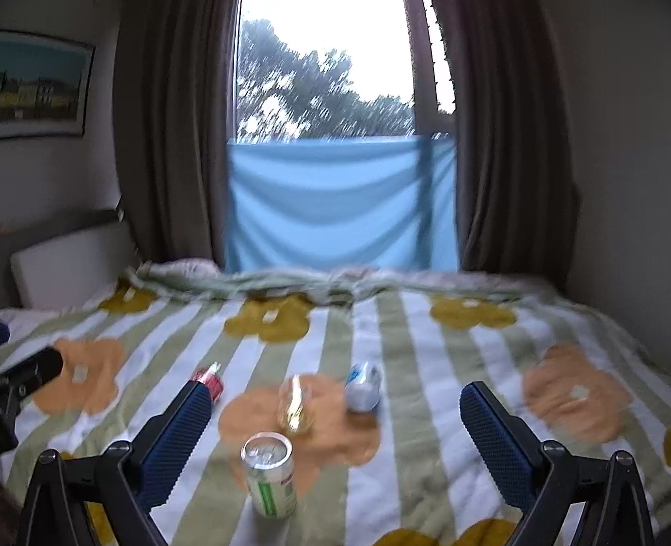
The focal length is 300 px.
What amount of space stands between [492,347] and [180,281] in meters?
0.98

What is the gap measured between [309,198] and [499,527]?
132.4cm

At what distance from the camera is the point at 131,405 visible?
447 mm

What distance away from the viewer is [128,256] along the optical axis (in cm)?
113.9

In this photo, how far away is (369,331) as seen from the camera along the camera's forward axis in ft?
2.42

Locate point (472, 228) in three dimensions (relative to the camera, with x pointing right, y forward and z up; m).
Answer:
(0.589, 1.189, 0.199)

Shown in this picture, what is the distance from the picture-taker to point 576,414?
0.38 metres

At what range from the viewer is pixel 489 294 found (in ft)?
3.05

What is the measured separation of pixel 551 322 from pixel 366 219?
906 mm

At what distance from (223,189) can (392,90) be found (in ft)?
2.92

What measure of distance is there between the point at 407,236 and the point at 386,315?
67.5 centimetres

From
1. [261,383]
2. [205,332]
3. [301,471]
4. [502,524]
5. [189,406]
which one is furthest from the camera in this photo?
[205,332]

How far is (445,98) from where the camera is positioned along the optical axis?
1.16 m

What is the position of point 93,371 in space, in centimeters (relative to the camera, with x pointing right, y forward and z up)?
(-56.9, 49.9, -21.5)

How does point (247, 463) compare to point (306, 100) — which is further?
point (306, 100)

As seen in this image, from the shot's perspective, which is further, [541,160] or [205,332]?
[541,160]

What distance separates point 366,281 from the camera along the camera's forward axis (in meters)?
0.99

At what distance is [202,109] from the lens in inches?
40.12

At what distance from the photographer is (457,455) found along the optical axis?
0.36 metres

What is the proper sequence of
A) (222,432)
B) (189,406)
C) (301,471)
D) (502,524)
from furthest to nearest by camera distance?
(222,432) > (301,471) > (502,524) > (189,406)

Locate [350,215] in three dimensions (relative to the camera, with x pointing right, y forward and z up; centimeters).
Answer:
(6.9, 134.6, 26.1)

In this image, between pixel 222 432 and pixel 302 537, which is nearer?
pixel 302 537

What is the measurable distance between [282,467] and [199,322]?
0.61m
